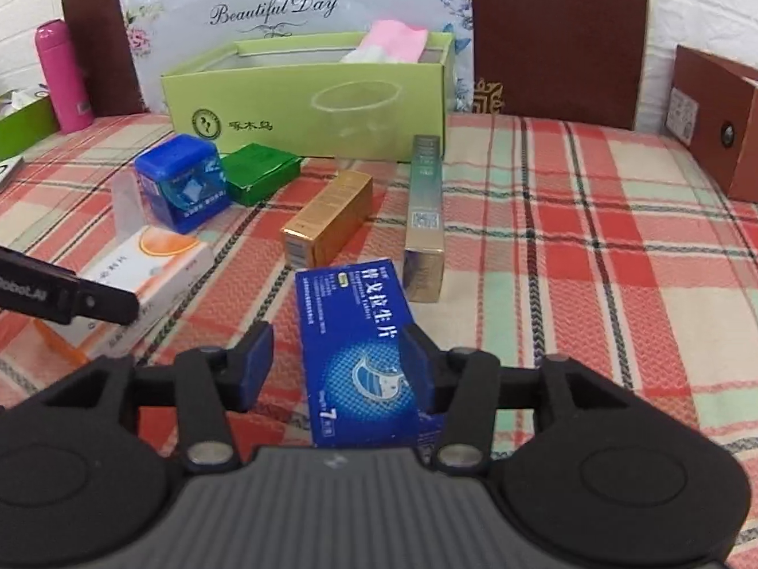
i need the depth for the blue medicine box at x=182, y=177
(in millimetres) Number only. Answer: 296
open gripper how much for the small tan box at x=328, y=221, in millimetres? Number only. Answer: 35
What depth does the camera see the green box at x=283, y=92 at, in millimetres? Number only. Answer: 361
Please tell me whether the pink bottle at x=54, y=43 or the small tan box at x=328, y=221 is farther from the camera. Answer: pink bottle
